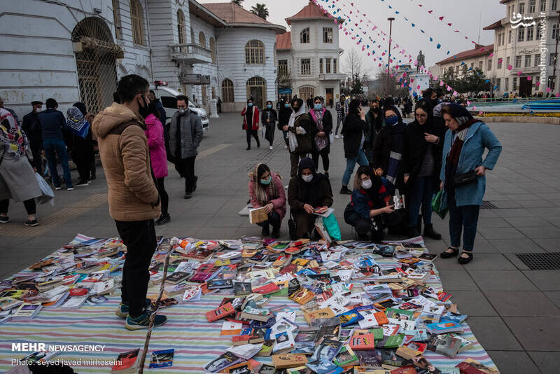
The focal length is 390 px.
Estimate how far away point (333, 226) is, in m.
5.348
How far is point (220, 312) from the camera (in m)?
3.676
